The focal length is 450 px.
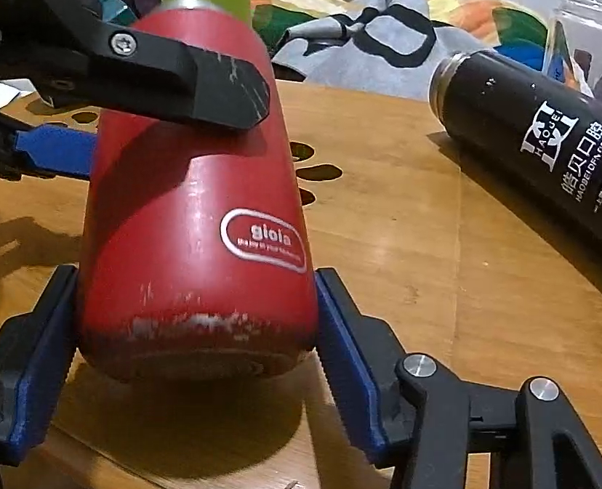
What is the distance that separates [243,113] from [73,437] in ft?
0.334

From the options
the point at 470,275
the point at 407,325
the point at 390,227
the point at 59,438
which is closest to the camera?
the point at 59,438

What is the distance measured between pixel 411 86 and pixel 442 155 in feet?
0.773

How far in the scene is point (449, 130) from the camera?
0.265 meters

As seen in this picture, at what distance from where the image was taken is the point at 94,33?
0.073m

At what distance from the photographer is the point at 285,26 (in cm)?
78.7

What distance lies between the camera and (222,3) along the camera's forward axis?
0.843ft

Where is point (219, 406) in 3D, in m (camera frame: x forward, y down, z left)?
(0.126, 0.049, 0.022)

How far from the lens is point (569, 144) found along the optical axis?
0.182m

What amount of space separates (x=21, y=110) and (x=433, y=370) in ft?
1.152

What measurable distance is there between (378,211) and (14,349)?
0.560 feet

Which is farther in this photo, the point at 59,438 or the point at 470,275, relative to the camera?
the point at 470,275

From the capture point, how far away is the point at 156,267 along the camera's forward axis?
0.086m

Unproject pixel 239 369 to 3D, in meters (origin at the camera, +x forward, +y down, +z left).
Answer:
(0.103, 0.030, 0.013)

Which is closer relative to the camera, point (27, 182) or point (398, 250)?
point (398, 250)

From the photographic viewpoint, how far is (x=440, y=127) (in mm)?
301

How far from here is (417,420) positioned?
7.4cm

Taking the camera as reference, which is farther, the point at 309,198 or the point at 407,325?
the point at 309,198

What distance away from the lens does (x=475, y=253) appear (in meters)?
0.193

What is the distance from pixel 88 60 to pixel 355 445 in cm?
9.2

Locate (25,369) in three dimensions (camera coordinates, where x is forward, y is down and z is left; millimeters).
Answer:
(70, 26, 49)

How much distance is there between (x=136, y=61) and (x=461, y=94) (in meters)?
0.211

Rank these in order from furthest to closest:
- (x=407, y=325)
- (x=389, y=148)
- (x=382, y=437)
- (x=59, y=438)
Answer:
1. (x=389, y=148)
2. (x=407, y=325)
3. (x=59, y=438)
4. (x=382, y=437)
